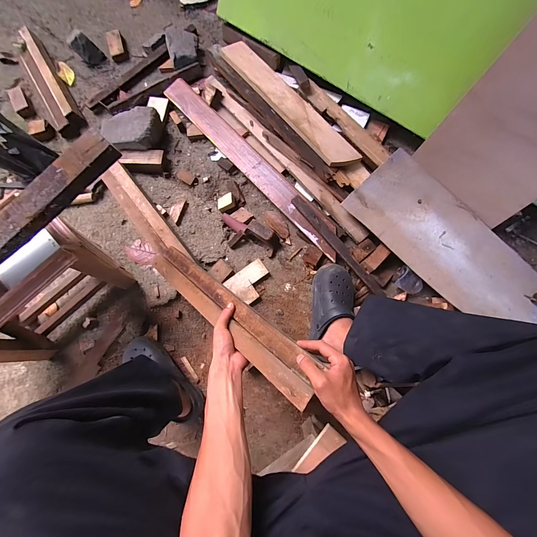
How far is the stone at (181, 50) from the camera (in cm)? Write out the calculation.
Endpoints: (174, 26), (174, 70)
Physical size ≈ 16.9 cm
Apparent size = 70 - 26 = 44 px
Focal length ≈ 270 px
Depth = focal length * physical size / apparent size = 270 * 16.9 / 44 = 103.7 cm
